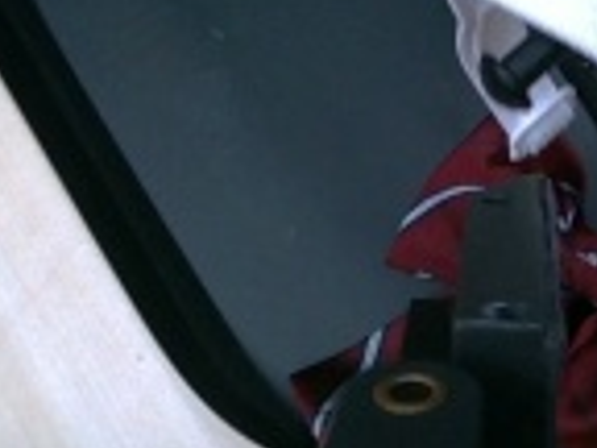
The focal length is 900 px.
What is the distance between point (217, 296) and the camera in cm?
29.8

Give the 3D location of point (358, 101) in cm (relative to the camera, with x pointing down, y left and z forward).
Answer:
(-4.0, -2.0, 29.6)

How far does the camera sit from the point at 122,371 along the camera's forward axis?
11.94 inches

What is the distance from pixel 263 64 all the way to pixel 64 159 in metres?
0.072

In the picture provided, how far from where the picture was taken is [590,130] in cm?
27.2

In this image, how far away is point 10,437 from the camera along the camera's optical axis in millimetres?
309

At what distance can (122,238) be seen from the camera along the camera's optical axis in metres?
0.309

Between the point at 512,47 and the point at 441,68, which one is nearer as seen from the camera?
the point at 512,47

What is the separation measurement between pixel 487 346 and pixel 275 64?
0.791ft

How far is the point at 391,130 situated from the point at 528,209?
0.652 feet

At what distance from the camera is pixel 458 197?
0.264 m

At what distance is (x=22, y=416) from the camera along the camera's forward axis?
31.0 centimetres

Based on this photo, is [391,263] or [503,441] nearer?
[503,441]

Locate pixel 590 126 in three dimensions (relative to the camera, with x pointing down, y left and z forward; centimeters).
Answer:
(-3.1, -9.2, 27.2)

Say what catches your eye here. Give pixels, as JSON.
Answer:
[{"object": "bow tie", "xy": [590, 371]}]

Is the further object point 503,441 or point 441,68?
point 441,68

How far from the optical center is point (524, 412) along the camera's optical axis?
0.074m

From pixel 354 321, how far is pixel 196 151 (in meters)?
0.077
